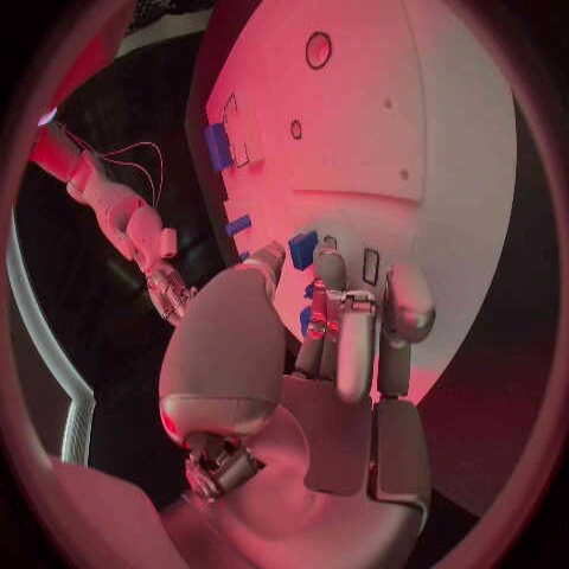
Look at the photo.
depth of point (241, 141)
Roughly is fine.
Roughly 6 in from the viewpoint.
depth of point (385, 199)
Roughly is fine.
Roughly 3 in from the viewpoint.
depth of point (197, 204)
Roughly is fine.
Roughly 22 in from the viewpoint.
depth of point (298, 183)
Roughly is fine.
Roughly 5 in from the viewpoint.
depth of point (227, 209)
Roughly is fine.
Roughly 12 in from the viewpoint.
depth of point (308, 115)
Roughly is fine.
Roughly 3 in from the viewpoint.
